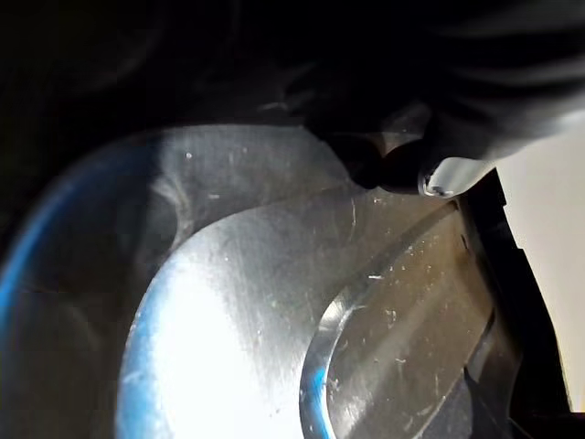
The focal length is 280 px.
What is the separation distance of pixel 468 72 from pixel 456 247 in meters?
0.134

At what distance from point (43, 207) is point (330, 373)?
12.4cm

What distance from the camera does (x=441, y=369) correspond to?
0.183 meters

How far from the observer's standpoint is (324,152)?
15.0cm

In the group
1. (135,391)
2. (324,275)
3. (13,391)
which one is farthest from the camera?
(324,275)

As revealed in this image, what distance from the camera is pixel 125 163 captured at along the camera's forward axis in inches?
4.15

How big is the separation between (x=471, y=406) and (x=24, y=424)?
0.787 feet

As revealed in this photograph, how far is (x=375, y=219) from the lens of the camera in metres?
0.140

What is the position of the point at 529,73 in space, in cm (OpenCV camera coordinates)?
(6.0, -4.0, 7.2)

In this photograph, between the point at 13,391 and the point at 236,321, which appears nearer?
the point at 13,391

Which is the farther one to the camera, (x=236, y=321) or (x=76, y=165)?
(x=236, y=321)

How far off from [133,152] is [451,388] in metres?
0.241

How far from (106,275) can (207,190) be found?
0.049 metres

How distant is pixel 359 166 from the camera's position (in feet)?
0.531

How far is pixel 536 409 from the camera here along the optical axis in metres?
0.229

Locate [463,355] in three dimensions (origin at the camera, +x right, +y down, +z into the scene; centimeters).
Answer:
(12.2, 9.7, 20.8)

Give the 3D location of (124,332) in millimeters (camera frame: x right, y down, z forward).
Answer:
(-66, 39, 103)

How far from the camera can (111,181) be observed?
10.3cm

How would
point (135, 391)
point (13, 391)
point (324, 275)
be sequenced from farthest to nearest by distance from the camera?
point (324, 275), point (135, 391), point (13, 391)

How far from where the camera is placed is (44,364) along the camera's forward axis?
0.087 meters

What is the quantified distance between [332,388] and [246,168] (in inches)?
4.04

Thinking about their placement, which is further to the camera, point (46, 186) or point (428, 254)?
point (428, 254)

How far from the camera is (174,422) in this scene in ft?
0.336
